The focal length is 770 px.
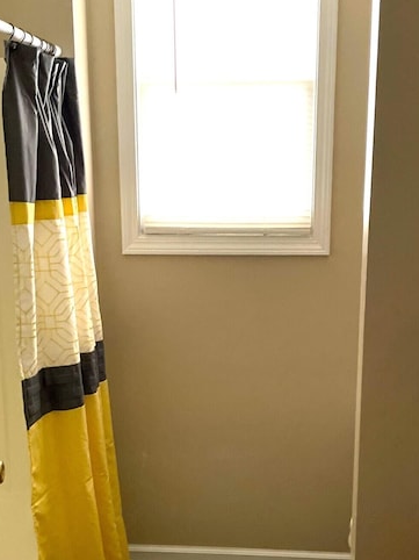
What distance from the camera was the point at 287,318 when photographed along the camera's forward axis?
2863 mm

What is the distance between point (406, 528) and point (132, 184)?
160cm

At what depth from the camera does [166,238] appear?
2848 millimetres

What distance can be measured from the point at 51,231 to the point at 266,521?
149 centimetres

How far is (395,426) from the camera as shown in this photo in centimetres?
173

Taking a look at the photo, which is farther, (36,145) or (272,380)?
(272,380)

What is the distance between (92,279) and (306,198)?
2.78ft

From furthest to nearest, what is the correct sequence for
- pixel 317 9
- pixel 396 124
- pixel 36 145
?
pixel 317 9 > pixel 36 145 > pixel 396 124

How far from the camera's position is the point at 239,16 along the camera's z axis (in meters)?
2.76

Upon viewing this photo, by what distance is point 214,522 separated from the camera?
3.01 meters

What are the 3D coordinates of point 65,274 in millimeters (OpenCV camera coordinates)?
(-426, -14, 2278)

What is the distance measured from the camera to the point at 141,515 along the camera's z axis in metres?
3.02

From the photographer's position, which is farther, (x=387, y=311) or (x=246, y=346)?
(x=246, y=346)

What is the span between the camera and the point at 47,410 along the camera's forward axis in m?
2.29

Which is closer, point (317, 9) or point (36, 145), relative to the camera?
point (36, 145)

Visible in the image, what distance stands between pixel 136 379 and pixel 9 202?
1.02 m

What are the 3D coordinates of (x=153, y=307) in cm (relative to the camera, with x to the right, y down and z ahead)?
(-21, 10, 289)

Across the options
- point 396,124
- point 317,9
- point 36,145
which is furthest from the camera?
point 317,9

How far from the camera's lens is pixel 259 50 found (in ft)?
9.10

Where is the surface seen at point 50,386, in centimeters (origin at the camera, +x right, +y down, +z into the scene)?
(-48, 32, 229)

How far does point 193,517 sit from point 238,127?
4.96 ft

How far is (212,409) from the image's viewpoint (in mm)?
2939

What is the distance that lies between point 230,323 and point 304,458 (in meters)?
0.60
